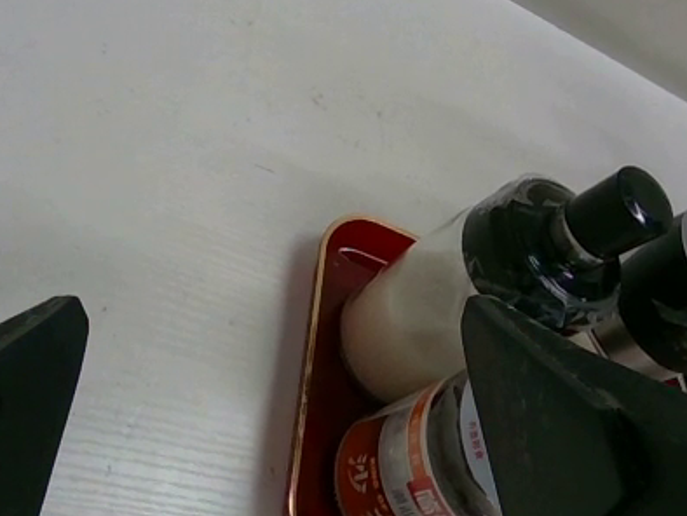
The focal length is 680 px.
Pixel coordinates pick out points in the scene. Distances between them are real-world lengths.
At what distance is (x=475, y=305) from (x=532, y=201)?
0.114m

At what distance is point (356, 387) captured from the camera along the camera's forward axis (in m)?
0.307

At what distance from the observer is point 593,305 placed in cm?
24.1

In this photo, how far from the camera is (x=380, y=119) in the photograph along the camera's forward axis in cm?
40.9

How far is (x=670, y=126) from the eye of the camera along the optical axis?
2.026 ft

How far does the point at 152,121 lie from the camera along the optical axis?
0.318 metres

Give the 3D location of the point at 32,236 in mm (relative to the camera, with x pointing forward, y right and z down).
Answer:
(261, -124, -9)

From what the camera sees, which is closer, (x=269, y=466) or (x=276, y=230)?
(x=269, y=466)

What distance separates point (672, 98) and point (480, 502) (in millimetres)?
552

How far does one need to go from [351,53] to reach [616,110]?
0.269 m

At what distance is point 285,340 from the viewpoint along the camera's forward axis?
0.303 meters

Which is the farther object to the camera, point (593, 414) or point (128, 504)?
point (128, 504)

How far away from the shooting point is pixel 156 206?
298 mm

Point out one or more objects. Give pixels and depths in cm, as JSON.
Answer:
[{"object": "pale bottle", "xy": [419, 305], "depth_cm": 27.1}, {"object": "orange-labelled jar", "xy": [419, 480], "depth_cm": 23.3}, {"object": "tray", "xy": [309, 471], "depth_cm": 27.5}]

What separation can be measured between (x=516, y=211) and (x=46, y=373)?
17.0 centimetres

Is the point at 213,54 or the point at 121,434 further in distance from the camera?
the point at 213,54

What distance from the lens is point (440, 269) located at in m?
0.262

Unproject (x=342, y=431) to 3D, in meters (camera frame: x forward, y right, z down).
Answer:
(0.293, -0.001, 0.074)
